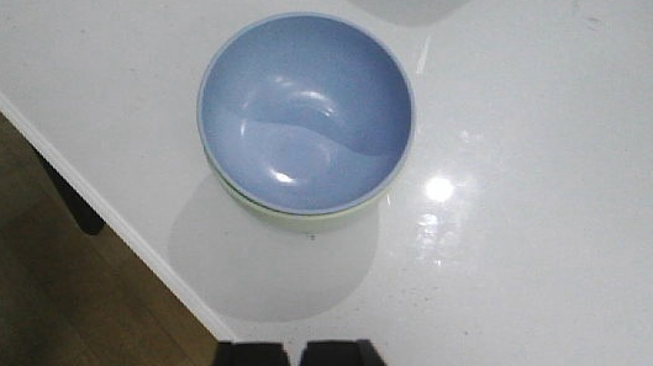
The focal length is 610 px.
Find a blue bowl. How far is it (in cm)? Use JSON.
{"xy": [305, 117], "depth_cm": 43.5}
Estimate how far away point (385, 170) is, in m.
0.381
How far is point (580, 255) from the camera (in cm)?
40.5
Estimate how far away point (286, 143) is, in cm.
43.6
